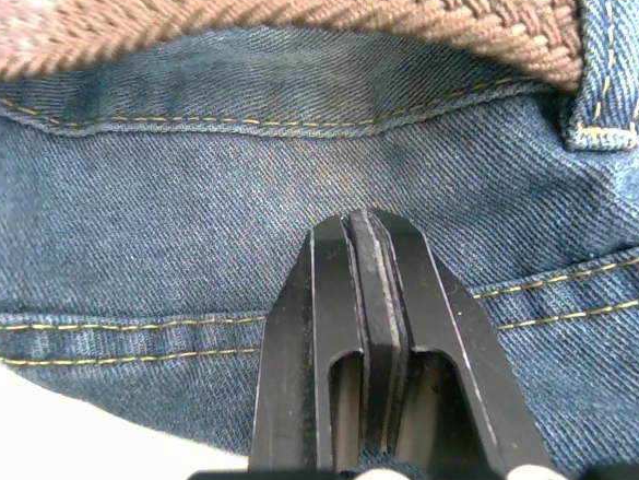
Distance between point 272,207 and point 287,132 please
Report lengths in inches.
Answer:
0.8 in
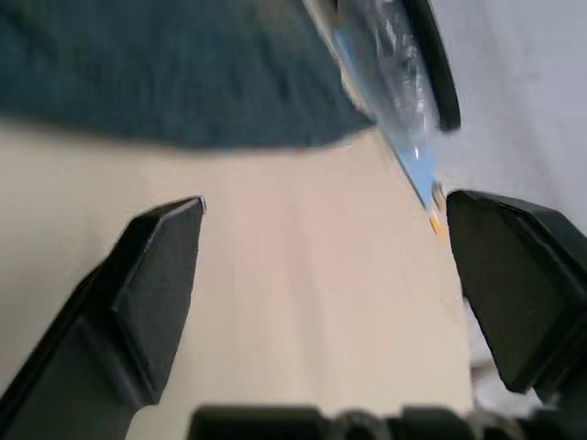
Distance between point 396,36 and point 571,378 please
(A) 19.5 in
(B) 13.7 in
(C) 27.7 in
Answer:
A
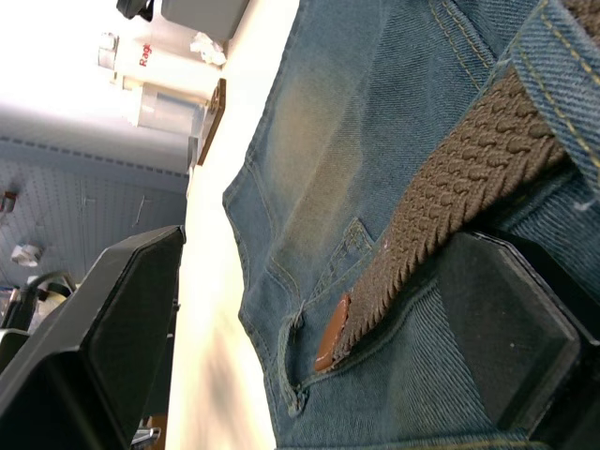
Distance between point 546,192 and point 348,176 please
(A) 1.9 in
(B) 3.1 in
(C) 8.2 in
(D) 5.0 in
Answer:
D
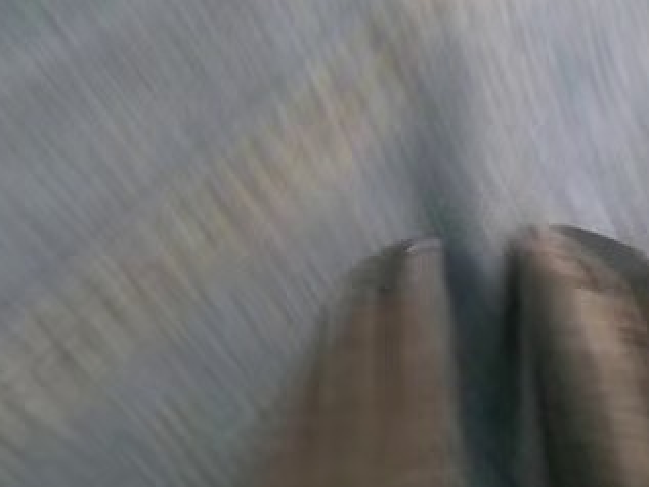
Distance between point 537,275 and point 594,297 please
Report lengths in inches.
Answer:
0.5 in
